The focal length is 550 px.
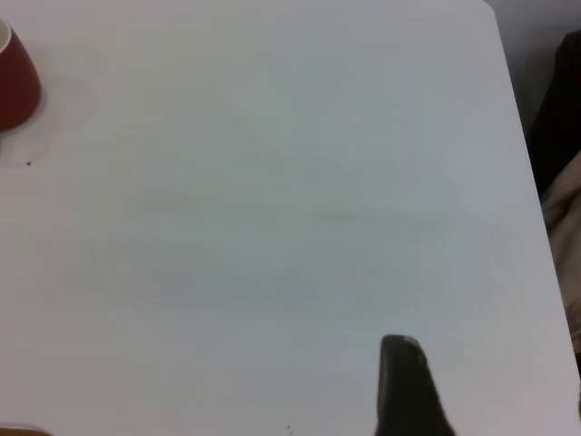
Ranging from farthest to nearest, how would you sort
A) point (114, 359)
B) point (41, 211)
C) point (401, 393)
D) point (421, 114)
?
point (421, 114) > point (41, 211) > point (114, 359) > point (401, 393)

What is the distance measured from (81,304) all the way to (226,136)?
219 millimetres

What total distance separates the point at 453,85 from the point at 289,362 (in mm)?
372

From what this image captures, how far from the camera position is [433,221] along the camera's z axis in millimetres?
543

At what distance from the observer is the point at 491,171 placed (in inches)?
22.77

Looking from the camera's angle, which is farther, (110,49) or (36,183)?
(110,49)

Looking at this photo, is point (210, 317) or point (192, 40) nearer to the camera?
point (210, 317)

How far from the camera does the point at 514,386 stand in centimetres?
47.1

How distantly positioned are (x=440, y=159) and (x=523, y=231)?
0.356ft

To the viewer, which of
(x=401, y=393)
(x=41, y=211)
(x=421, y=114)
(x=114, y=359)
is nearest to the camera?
(x=401, y=393)

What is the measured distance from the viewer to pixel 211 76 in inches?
24.10

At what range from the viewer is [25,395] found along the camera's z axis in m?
0.438

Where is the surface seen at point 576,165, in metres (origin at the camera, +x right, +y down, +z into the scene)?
(0.352, -0.069, 0.675)

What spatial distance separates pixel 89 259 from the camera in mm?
497

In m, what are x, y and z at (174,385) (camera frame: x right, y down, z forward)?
(-0.090, 0.132, 0.450)

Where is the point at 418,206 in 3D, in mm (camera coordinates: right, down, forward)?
(132, -16, 550)

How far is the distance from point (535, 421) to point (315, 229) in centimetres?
24.7

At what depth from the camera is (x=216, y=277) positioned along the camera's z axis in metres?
0.498

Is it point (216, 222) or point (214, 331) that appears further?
point (216, 222)

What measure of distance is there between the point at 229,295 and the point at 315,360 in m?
0.094

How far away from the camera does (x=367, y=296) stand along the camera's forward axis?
1.640 ft

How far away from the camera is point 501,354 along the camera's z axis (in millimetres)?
483

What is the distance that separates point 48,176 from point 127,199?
0.261 ft
